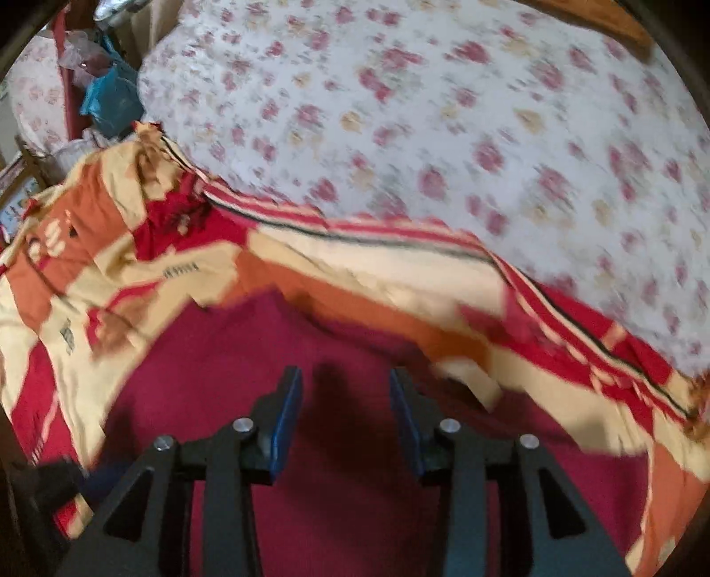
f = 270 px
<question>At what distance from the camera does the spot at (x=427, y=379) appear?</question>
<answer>6.2 in</answer>
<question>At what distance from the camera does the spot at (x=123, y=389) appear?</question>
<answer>5.5 in</answer>
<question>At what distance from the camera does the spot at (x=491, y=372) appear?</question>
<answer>7.2 in</answer>
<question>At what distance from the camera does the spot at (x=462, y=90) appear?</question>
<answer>6.6 in</answer>
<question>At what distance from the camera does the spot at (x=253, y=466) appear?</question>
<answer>2.5 in</answer>
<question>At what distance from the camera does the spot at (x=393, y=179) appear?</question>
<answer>9.1 in</answer>
